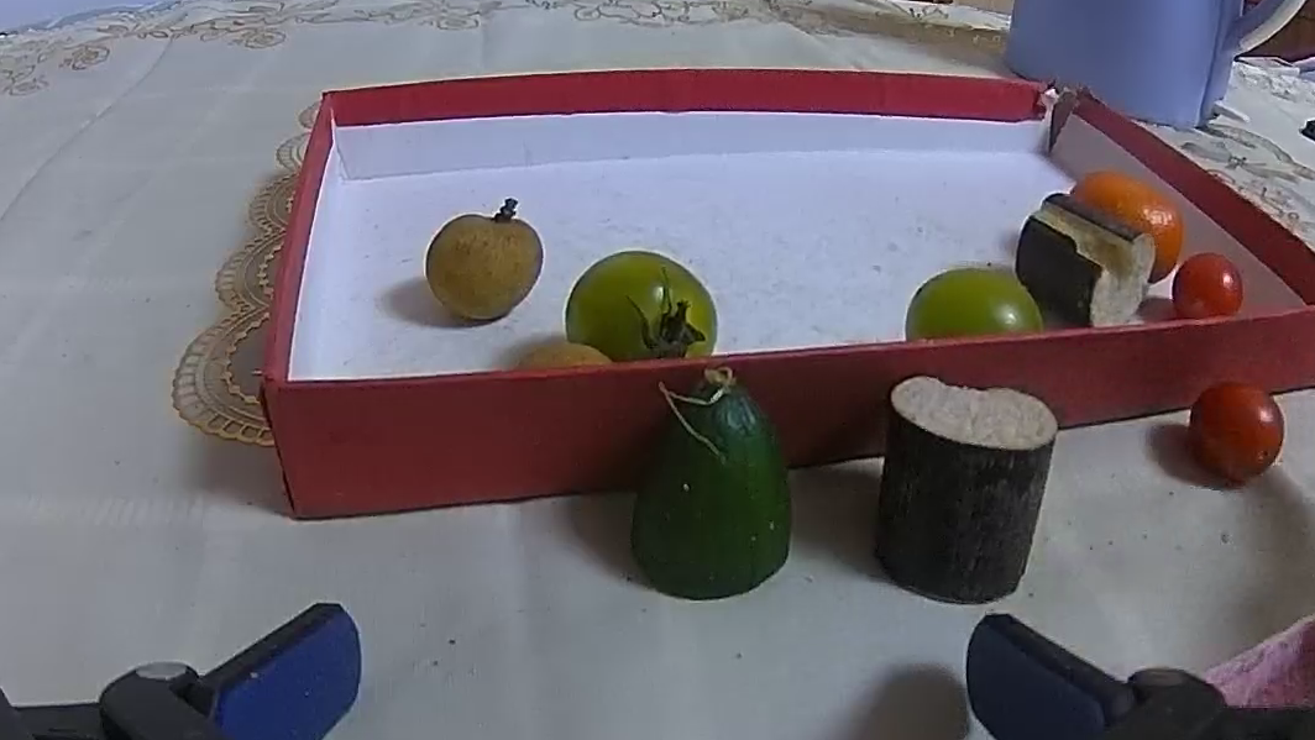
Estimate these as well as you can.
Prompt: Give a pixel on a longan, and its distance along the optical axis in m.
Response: (x=482, y=267), 0.226m

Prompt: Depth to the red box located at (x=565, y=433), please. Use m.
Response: 0.174m.

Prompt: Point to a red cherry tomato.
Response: (x=1205, y=287)

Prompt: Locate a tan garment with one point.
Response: No tan garment in view.

